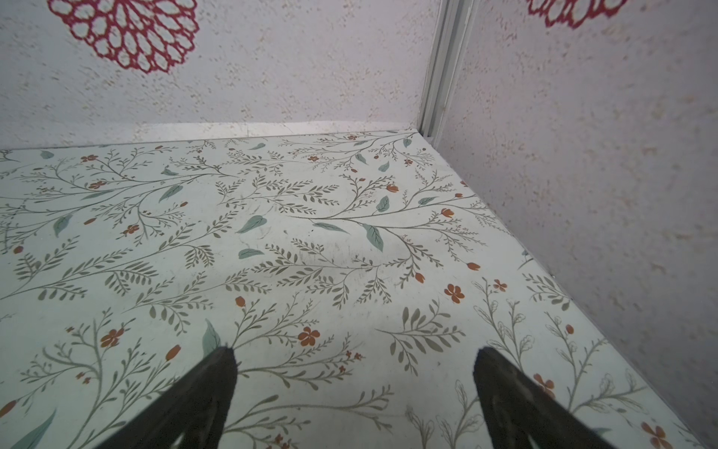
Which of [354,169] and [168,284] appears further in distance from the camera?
[354,169]

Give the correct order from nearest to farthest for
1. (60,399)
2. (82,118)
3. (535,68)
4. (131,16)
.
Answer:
(60,399) < (535,68) < (131,16) < (82,118)

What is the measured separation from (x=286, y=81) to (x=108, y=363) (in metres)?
0.397

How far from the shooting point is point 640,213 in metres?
0.211

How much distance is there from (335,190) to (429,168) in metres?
0.145

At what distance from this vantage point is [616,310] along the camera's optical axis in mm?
232

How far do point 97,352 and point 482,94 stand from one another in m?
0.482

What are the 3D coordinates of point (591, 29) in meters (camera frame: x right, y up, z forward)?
(0.219, 0.165, 0.233)

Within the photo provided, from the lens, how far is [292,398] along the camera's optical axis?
0.519 ft

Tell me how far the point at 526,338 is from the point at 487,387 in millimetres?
139

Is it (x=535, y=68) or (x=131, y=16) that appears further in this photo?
(x=131, y=16)

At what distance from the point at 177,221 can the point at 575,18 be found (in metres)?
0.446

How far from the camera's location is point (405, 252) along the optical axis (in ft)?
0.816

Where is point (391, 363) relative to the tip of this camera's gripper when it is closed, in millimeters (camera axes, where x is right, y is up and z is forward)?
(26, -44, 82)

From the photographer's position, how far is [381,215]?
0.286m

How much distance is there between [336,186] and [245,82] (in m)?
0.242

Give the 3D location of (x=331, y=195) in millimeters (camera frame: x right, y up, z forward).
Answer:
(-31, 26, 308)

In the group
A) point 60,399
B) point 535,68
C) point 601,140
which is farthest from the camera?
point 535,68

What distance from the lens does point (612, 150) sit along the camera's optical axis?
226mm

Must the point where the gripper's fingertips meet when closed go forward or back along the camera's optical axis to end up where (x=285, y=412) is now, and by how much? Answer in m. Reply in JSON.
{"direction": "forward", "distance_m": 0.058}

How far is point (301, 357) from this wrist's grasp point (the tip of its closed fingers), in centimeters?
9.8

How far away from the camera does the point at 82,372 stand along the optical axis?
0.162 m

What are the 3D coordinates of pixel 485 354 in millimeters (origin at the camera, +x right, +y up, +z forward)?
(46, -45, 89)

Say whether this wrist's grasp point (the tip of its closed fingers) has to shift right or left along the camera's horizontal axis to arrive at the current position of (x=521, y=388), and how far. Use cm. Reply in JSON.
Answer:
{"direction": "right", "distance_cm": 4.8}

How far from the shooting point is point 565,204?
10.52 inches

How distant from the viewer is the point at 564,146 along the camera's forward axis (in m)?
0.264

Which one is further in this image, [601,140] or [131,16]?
[131,16]
